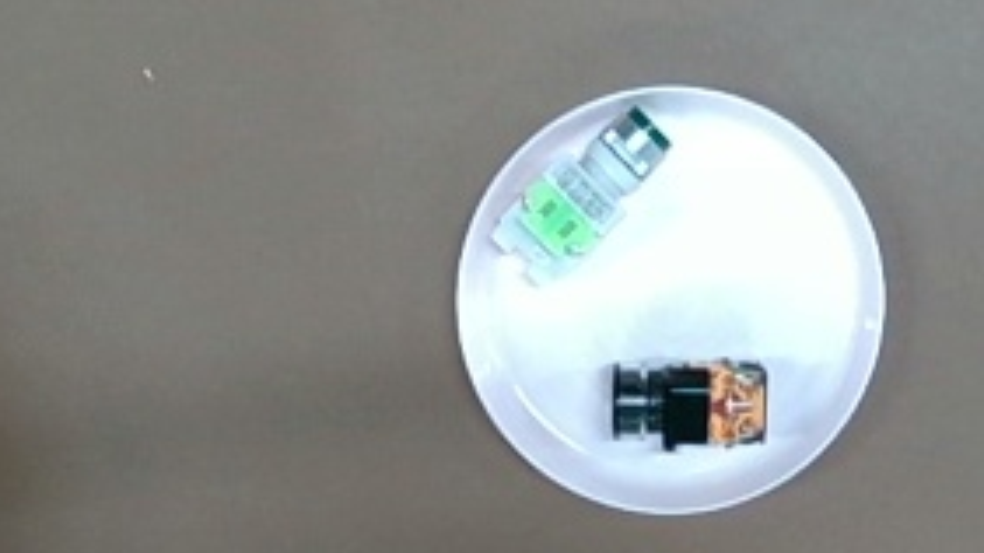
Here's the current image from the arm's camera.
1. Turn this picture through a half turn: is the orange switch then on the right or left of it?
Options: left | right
left
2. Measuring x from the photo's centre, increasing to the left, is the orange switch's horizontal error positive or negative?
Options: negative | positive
negative
